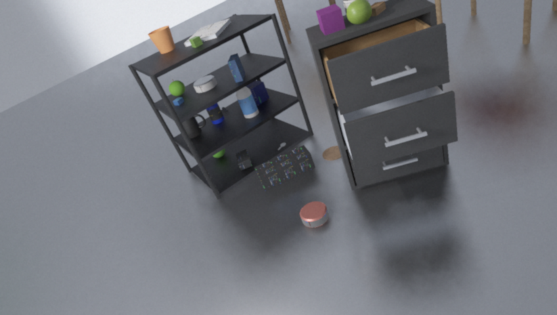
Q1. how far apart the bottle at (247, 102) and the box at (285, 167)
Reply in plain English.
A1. It's about 0.31 m.

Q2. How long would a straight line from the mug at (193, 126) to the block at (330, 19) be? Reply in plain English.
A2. 0.74 m

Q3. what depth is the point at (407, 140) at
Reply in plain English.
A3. The camera is 0.89 m from the point at (407, 140).

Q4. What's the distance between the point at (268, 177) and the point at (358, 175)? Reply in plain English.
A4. ~0.34 m

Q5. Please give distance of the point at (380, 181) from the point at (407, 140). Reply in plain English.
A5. Approximately 0.28 m.

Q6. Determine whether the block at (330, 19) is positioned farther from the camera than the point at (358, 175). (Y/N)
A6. N

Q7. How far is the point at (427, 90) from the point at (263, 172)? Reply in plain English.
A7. That's roughly 0.60 m.

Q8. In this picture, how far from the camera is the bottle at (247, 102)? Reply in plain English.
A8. Somewhere near 1.41 m.

